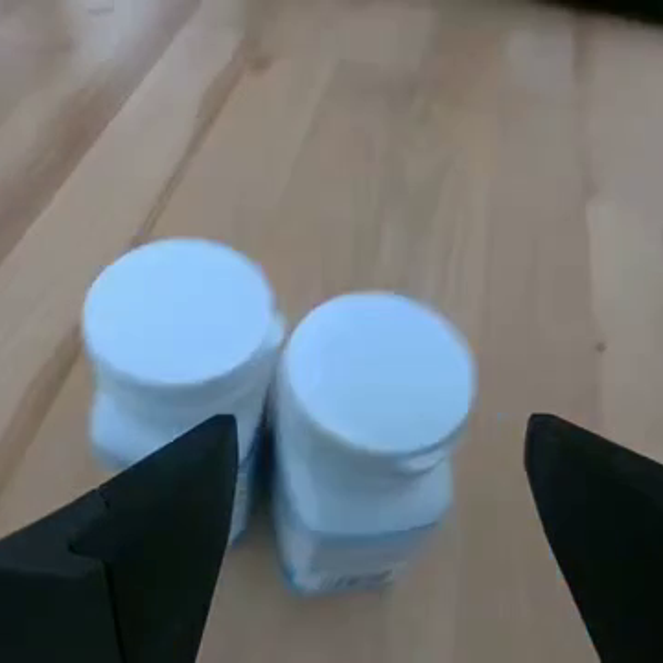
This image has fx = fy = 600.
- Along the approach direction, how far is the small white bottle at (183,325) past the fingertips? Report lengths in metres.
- 0.016 metres
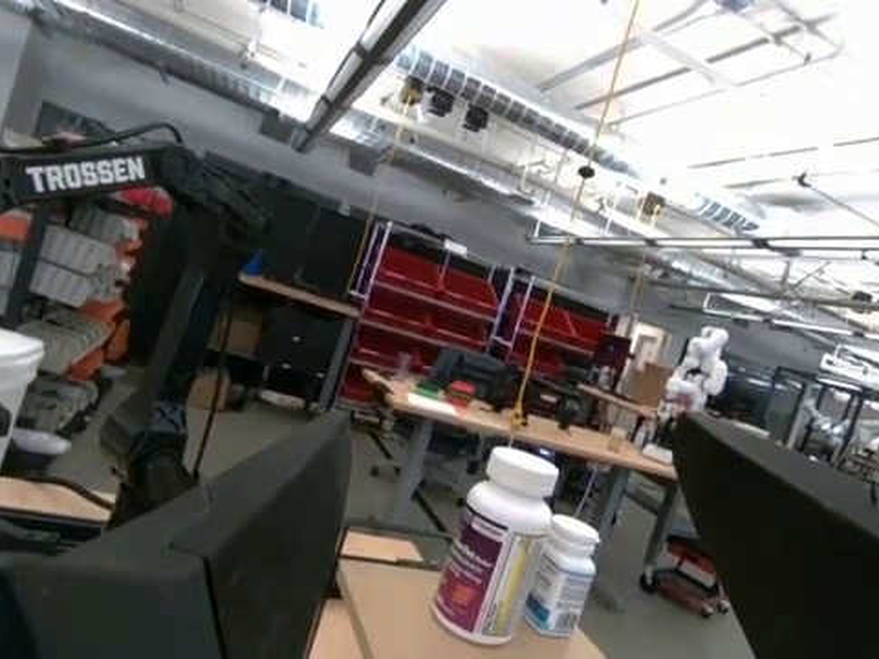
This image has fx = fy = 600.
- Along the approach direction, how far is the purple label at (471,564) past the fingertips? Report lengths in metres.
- 0.233 metres
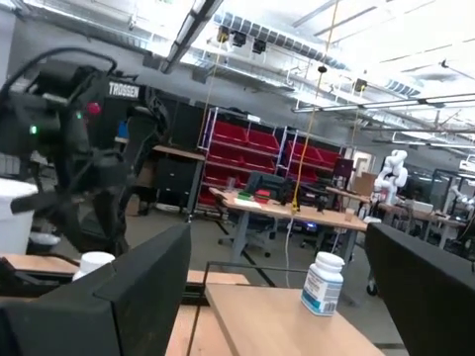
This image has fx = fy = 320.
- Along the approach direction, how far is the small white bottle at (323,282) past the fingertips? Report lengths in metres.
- 0.278 metres
